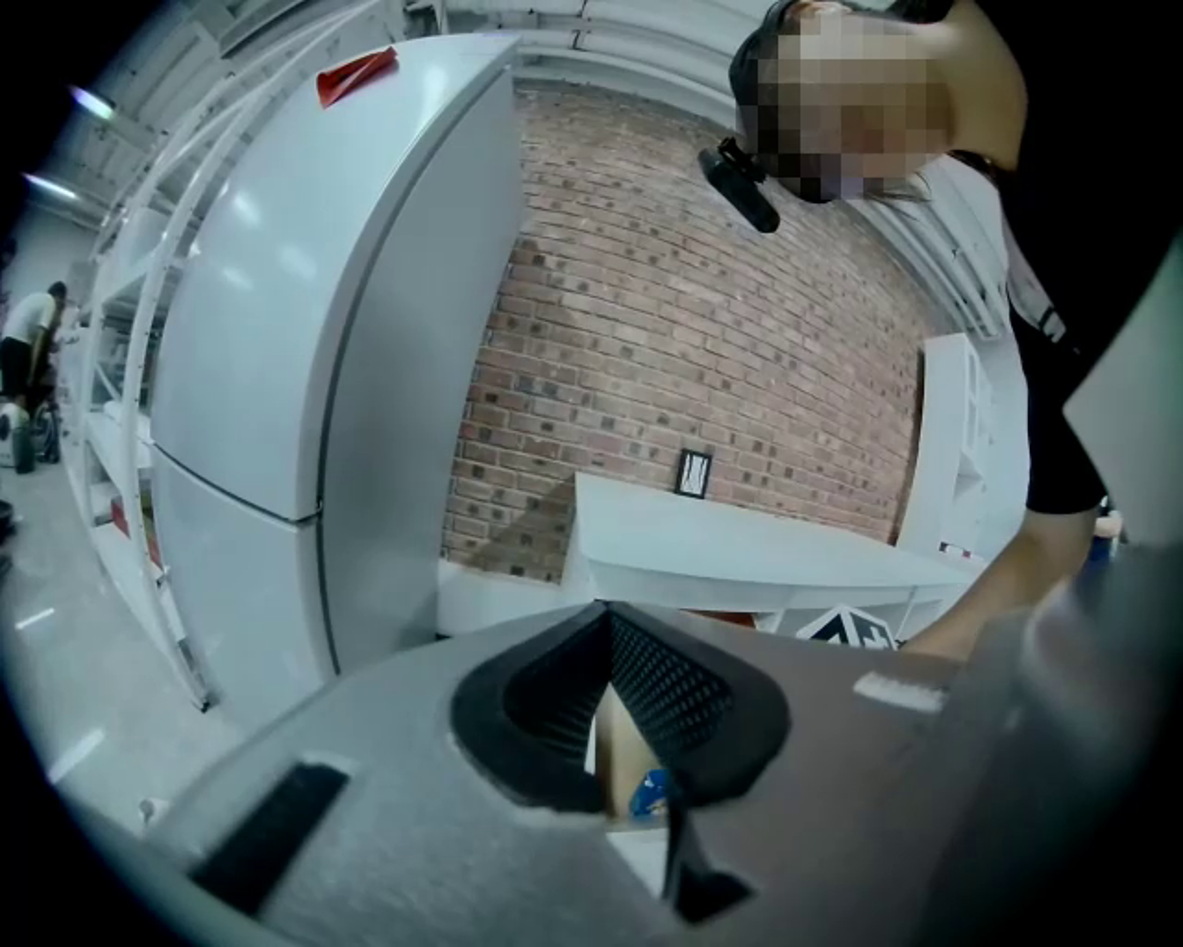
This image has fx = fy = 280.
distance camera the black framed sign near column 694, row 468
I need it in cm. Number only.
88.4
